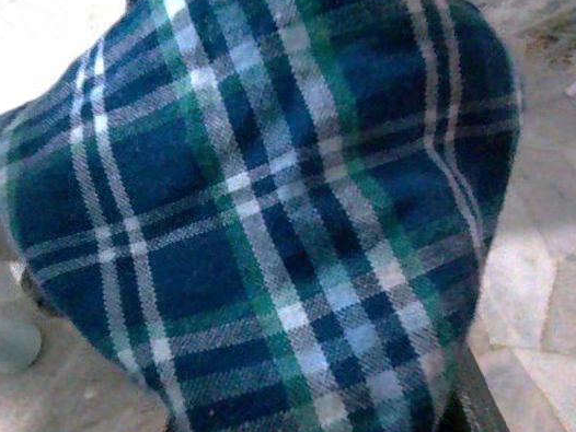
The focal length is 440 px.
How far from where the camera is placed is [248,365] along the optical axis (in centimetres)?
6.0

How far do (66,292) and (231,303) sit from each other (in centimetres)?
2.5

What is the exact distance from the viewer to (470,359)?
0.222 feet

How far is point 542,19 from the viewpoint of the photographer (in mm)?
1048

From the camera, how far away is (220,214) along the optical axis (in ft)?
0.208

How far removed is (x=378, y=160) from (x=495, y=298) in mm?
773

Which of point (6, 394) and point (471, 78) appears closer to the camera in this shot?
point (471, 78)

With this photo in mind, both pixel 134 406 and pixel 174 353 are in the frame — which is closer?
pixel 174 353

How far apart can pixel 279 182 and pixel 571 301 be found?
2.717 ft

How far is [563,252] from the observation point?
0.777 m

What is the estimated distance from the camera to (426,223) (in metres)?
0.062

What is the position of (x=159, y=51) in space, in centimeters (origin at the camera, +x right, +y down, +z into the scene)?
(-1.9, -2.4, 6.5)

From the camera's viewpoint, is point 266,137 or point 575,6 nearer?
point 266,137

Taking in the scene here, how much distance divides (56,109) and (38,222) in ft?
0.058

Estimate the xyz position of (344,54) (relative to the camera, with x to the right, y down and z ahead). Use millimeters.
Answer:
(8, -22, 61)

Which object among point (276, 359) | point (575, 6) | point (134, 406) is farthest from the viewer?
point (575, 6)

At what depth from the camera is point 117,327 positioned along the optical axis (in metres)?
0.062

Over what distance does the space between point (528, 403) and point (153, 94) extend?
30.17 inches

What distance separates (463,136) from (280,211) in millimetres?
29

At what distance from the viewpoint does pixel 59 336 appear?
0.769 m

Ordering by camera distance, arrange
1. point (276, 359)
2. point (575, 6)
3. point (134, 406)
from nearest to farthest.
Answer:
point (276, 359), point (134, 406), point (575, 6)

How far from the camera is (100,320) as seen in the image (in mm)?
63

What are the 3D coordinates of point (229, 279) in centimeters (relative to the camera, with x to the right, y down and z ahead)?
(-0.8, 0.9, 6.2)
